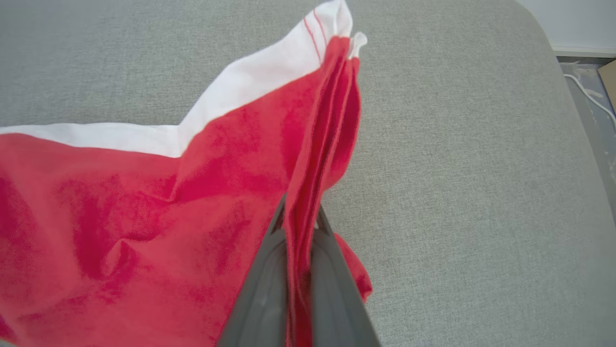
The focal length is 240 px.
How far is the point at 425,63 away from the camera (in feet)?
0.745

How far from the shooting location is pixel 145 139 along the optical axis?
174mm

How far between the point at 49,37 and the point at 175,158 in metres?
0.182

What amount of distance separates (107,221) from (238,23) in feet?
0.642

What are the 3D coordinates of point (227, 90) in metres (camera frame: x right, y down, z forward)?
(-0.058, -0.060, 0.173)

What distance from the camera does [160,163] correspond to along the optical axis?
16.8 cm

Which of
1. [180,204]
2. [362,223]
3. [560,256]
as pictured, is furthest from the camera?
[560,256]

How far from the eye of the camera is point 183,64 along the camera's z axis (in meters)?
0.200

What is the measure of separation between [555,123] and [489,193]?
0.408ft

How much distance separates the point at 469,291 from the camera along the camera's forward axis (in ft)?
0.621

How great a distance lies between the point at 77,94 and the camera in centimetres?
18.4

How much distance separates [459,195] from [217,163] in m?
0.196

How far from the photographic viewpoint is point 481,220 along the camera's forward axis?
0.198 meters

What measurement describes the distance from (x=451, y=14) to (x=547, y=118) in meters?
0.150

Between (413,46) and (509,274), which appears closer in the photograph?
(509,274)

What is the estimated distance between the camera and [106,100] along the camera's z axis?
184 millimetres

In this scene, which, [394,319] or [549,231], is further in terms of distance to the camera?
[549,231]

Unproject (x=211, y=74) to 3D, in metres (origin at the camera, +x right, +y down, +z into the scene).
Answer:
(-0.080, -0.082, 0.199)

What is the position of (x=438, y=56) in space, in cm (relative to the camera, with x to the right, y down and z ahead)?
(13.1, -11.5, 23.1)

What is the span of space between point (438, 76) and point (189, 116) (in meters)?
0.227

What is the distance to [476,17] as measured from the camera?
257 millimetres

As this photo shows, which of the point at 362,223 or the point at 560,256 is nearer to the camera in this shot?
the point at 362,223

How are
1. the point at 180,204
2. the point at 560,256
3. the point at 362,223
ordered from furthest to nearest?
the point at 560,256 → the point at 362,223 → the point at 180,204
